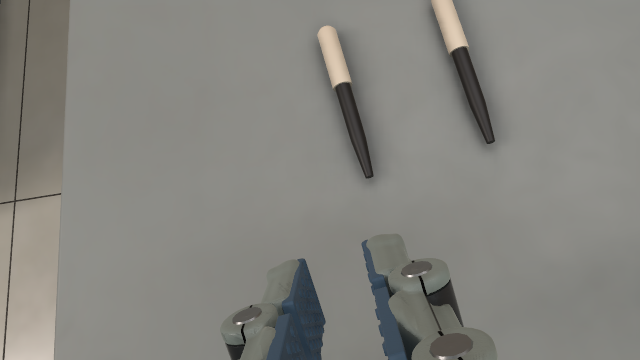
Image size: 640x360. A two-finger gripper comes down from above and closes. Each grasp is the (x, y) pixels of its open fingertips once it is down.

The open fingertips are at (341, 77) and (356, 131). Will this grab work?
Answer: No

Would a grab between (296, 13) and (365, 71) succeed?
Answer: No

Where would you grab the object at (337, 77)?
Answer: [[318, 113], [378, 94]]

